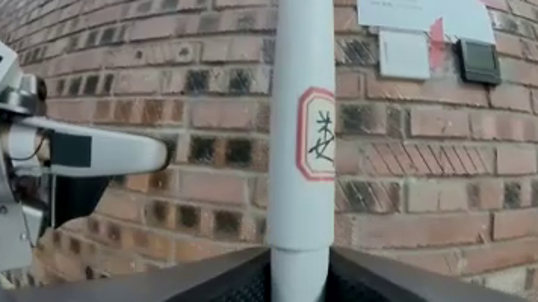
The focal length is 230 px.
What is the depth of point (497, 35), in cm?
36.9
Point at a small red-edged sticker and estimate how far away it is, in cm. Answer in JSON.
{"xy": [316, 104], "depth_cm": 8.9}
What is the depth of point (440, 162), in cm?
34.1
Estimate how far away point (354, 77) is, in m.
0.368
